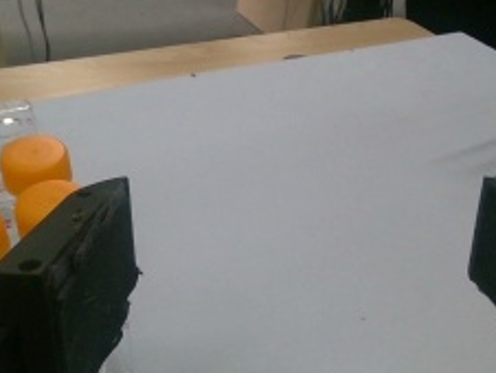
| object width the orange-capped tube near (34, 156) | 0.020m |
